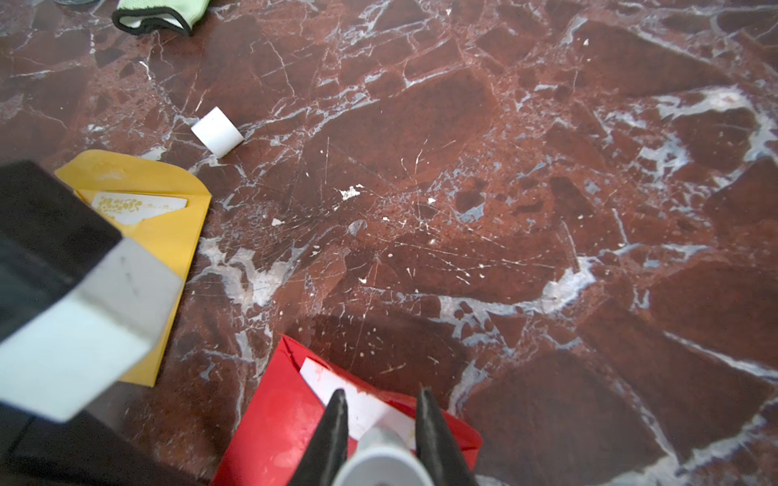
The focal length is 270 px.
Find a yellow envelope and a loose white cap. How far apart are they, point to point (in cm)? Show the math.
Yellow envelope: pixel (177, 235), depth: about 17.7 cm
Loose white cap: pixel (217, 132), depth: about 18.1 cm
Gap across the image: about 6.8 cm
Depth gap = 18.1 - 17.7 = 0.4 cm
Distance = sqrt(gap across the image^2 + depth gap^2) = sqrt(6.8^2 + 0.4^2) = 6.8 cm
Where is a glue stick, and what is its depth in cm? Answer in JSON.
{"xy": [383, 458], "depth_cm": 6.6}
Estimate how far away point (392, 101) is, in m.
0.198
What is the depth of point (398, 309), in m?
0.152
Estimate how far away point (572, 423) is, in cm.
12.7
